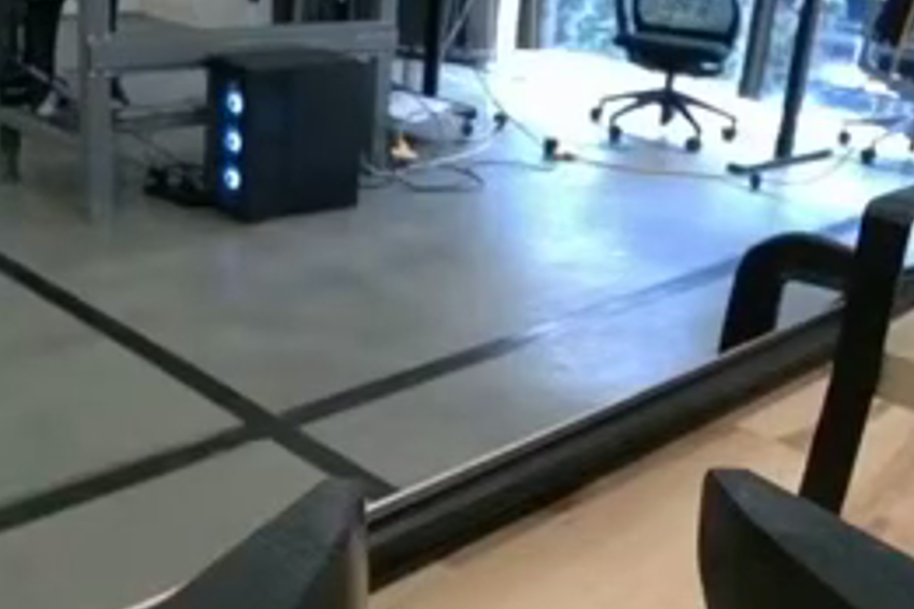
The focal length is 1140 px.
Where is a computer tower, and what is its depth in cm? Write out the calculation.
Position in the image: (292, 99)
Edges: (290, 50), (290, 215)
Apparent size = 215 - 50 = 165 px
True size: about 49.8 cm
Depth = focal length * true size / apparent size = 1140 * 49.8 / 165 = 344.1 cm
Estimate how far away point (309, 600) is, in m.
0.079
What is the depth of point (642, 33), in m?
4.822
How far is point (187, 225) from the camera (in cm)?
344.4
